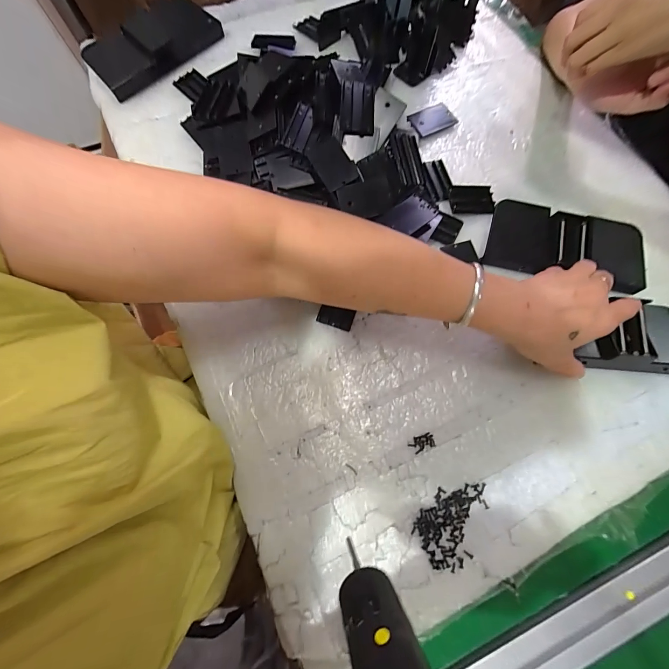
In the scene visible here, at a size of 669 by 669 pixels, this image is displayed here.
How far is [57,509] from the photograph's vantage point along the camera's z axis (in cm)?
13.5

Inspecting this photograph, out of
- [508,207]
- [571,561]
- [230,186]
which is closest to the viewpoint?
[230,186]

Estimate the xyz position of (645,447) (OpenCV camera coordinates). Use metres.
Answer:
(0.291, 0.106, 0.301)

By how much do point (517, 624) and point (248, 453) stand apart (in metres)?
0.270

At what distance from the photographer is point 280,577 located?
270 mm

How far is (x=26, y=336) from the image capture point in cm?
14.4

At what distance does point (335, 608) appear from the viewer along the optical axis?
0.878ft

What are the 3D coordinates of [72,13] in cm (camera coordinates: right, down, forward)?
(-80.6, -98.8, 99.1)

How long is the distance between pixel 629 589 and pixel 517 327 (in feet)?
0.830

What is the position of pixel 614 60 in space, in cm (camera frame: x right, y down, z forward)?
(25.6, -25.1, 29.4)

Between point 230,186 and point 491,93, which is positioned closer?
point 230,186

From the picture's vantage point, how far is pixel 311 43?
1.400 ft

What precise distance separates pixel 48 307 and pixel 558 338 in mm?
327

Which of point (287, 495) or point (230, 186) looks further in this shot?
point (287, 495)

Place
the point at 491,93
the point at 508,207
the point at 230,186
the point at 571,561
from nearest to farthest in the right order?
the point at 230,186 → the point at 571,561 → the point at 508,207 → the point at 491,93

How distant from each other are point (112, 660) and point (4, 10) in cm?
160.2

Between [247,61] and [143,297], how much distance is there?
344 millimetres

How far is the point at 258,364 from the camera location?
31.7 centimetres

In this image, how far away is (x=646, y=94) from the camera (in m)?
0.320

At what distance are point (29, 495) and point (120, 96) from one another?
1.485 ft

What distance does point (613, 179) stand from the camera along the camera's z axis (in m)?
0.383

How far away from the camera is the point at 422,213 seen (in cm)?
33.4

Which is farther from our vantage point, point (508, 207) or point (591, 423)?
point (508, 207)
